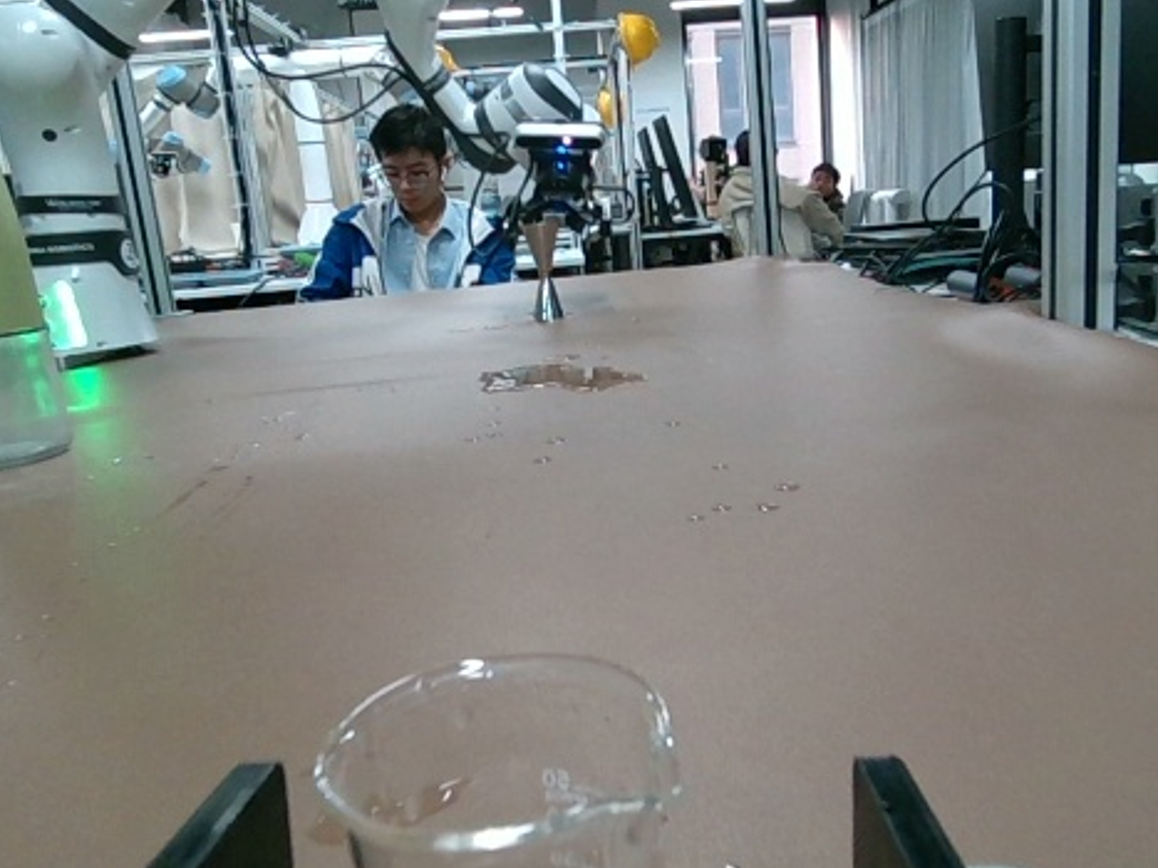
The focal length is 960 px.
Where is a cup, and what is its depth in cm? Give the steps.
Position in the image: (502, 787)
Edge pixels: (348, 833), (658, 833)
Span in the image = 658 - 348 = 310 px
Physical span ≈ 6.4 cm
Depth = focal length × physical span / span in the image = 960 × 6.4 / 310 = 19.8 cm
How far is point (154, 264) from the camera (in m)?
1.764
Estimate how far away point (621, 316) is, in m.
1.146
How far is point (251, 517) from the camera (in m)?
0.464
